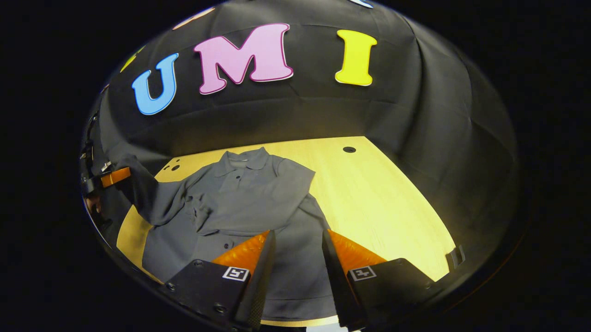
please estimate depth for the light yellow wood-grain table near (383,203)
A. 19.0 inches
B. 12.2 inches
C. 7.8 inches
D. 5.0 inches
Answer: B
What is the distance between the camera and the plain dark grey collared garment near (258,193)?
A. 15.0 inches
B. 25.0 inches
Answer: A
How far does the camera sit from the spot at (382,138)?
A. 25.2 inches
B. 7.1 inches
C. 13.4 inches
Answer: A
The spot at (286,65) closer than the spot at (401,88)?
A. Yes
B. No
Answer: A
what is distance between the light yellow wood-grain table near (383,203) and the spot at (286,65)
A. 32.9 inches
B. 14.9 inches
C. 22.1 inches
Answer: C
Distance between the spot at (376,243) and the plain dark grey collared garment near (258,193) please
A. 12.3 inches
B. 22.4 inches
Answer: A
